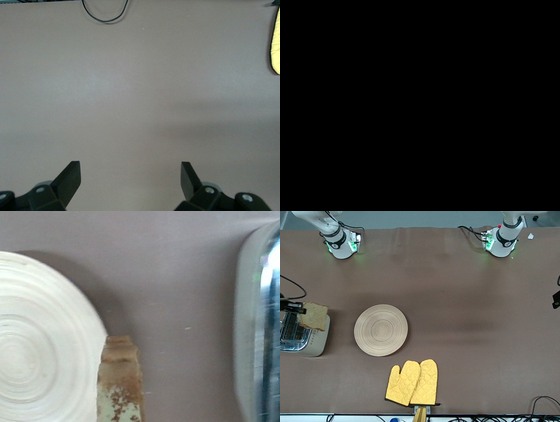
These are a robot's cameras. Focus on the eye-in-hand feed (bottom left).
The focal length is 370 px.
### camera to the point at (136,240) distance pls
491 millimetres

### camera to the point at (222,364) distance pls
498 millimetres

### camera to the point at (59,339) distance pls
508 millimetres

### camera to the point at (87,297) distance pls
514 millimetres

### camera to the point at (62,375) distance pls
517 millimetres

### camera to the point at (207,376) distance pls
503 millimetres

